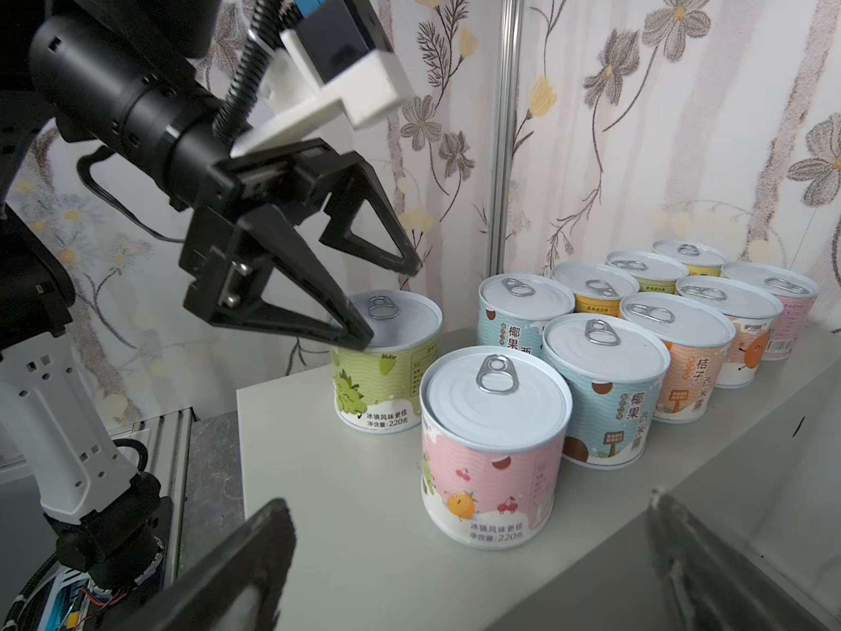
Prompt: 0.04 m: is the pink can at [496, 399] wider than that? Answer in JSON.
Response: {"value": true}

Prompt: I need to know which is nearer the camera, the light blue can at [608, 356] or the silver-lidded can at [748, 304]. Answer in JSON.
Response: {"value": "light blue can"}

